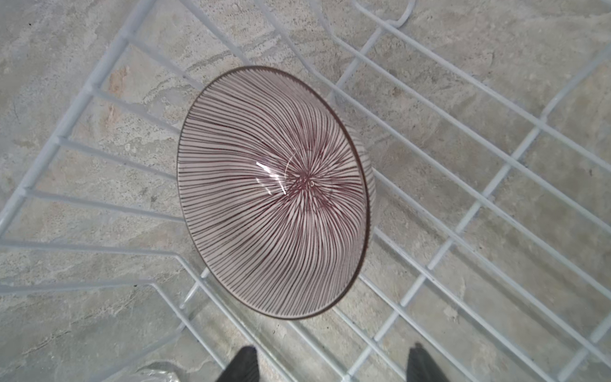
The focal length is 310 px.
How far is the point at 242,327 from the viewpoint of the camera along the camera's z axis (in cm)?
22.7

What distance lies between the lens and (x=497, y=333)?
0.175 meters

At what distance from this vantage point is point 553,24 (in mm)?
182

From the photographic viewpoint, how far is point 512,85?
7.34 inches

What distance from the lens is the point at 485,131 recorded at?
189 mm

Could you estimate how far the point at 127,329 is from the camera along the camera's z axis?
259mm

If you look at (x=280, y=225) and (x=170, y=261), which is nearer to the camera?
(x=280, y=225)

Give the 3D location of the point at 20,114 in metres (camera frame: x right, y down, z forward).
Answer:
(-0.274, -0.069, 0.321)

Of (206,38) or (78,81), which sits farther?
(78,81)

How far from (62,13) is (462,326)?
431 mm

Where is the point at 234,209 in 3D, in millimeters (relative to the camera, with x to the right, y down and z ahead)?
(-40, 10, 182)

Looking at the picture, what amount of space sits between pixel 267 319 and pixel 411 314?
10.1 cm

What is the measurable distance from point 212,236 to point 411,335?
0.137 m

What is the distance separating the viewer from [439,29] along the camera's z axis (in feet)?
0.669

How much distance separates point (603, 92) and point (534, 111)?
0.127 feet

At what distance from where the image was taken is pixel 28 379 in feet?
0.936

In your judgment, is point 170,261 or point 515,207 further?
point 170,261
